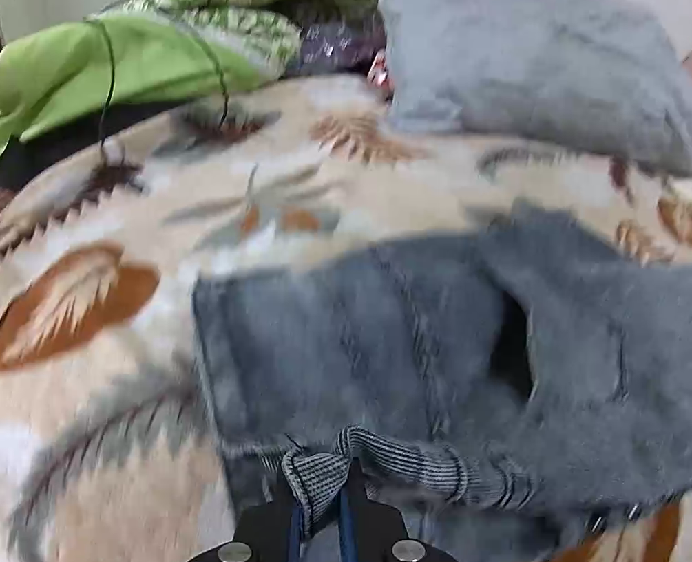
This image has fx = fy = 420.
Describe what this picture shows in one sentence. A black gripper holds the ribbed edge of a grey-blue denim garment lying on a leaf-patterned blanket, with a grey pillow and a bright green cloth behind it.
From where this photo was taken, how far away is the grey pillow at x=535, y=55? 50.0 centimeters
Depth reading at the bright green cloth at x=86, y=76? 40.3 centimeters
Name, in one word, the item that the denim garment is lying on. Blanket
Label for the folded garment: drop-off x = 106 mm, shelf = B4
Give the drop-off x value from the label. 106 mm
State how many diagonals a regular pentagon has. A regular pentagon has five diagonals.
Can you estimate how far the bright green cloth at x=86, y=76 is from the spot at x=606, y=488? 61.7 centimeters
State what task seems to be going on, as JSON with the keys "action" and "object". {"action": "gripping or folding", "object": "denim garment"}
